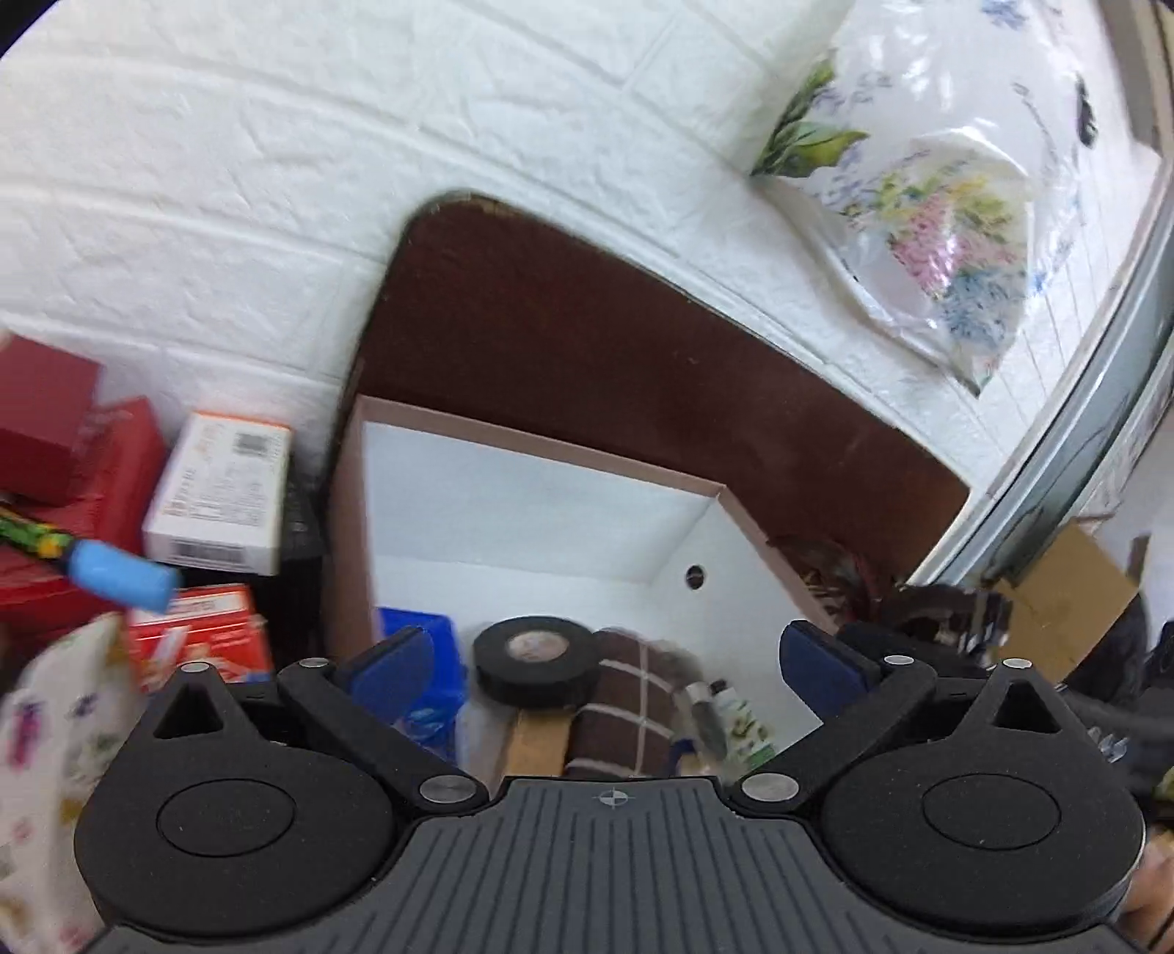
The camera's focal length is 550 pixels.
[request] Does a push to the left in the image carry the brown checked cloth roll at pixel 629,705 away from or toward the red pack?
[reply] Toward.
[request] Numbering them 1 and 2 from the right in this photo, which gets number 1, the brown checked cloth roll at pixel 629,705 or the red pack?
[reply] The brown checked cloth roll.
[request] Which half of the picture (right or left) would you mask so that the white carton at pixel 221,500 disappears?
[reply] Left.
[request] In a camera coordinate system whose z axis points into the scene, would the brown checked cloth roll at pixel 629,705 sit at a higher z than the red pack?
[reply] Yes.
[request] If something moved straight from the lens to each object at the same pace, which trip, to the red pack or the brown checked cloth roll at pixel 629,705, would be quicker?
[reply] The red pack.
